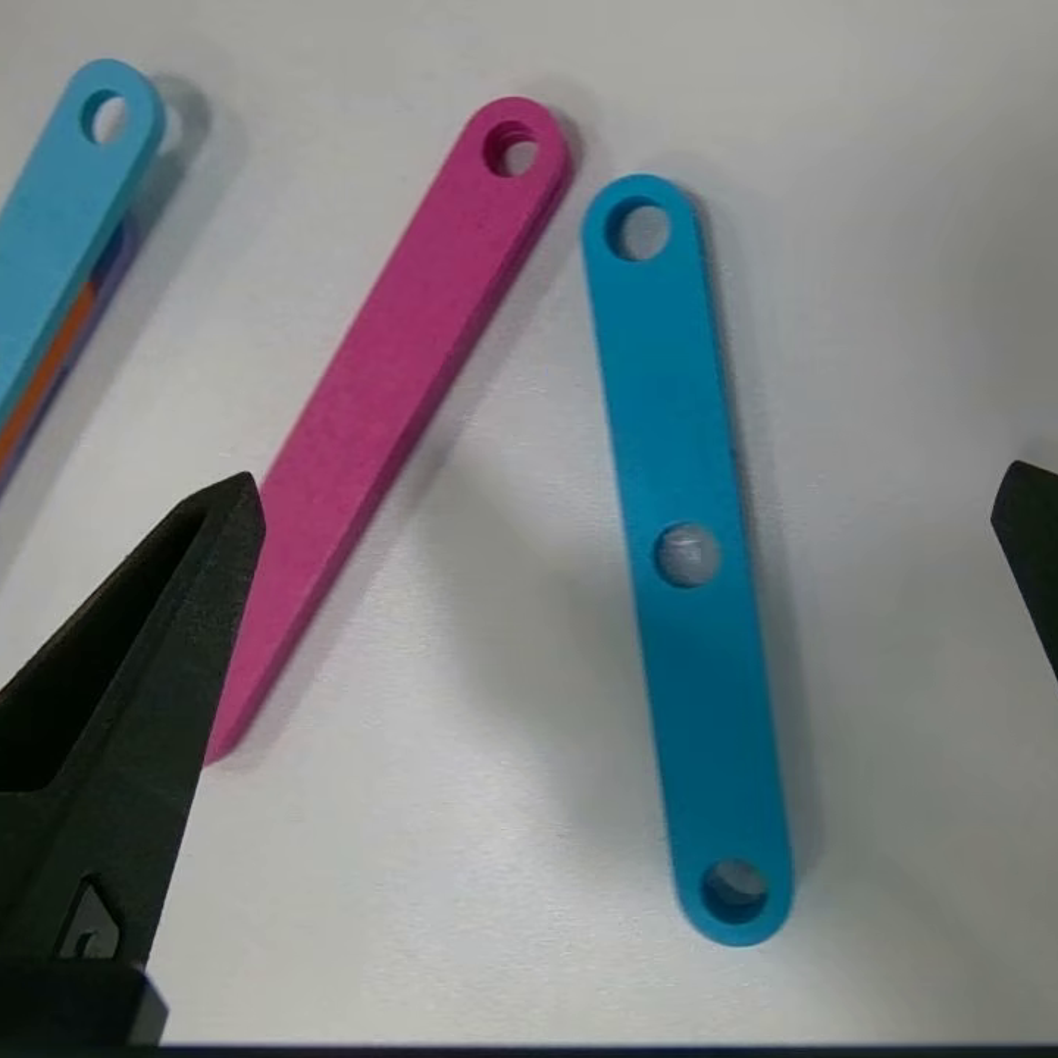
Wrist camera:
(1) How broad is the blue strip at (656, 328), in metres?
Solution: 0.018
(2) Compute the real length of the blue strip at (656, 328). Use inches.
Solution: 4.6
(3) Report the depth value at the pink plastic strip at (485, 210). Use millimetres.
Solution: 152
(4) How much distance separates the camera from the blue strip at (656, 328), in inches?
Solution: 5.7
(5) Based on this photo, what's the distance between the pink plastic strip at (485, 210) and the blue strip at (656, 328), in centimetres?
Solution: 3.4
